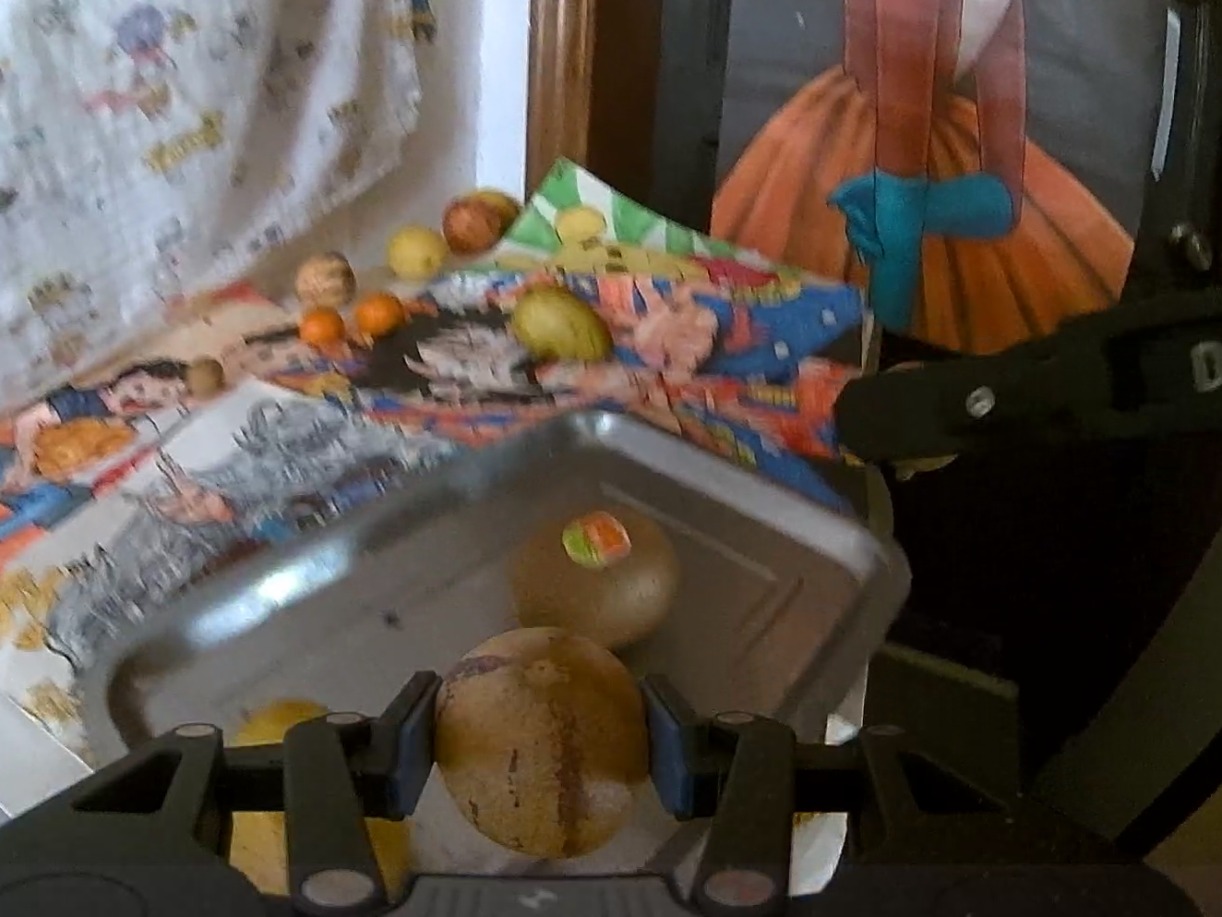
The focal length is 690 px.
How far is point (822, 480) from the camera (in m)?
0.35
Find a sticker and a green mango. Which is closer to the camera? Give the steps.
Sticker: pixel (597, 537), depth ≈ 23.4 cm
Green mango: pixel (560, 325), depth ≈ 44.8 cm
Depths: 23.4 < 44.8
Closer: sticker
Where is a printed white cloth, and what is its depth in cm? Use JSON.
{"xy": [71, 95], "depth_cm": 29.2}
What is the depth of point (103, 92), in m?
0.31
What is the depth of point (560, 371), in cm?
45.9
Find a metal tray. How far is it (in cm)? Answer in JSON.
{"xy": [772, 483], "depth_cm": 32.5}
